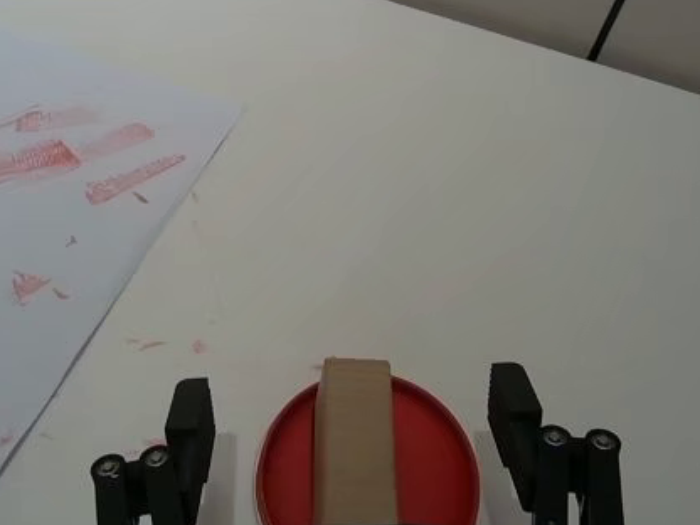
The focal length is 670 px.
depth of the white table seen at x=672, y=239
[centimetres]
Roughly 26.4 centimetres.
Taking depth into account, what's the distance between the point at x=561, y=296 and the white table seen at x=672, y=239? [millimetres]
Around 57 millimetres.
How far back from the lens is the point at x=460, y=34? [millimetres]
Approximately 319 millimetres.
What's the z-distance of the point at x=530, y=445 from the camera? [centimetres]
The depth is 16.0 centimetres.
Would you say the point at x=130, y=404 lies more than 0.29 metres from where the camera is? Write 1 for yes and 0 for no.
0
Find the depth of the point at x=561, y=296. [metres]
Depth: 0.248 metres.
